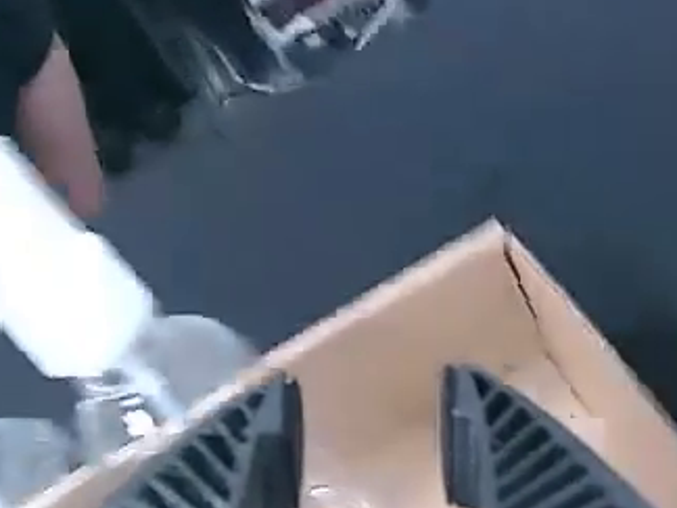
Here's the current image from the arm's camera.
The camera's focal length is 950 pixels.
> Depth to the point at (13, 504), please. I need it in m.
0.198 m.
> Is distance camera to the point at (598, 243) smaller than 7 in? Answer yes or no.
no
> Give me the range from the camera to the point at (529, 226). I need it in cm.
About 30.1 cm.
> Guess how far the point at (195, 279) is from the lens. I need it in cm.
About 34.8 cm from the camera.
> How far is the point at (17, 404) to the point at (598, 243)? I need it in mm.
The distance is about 202 mm.
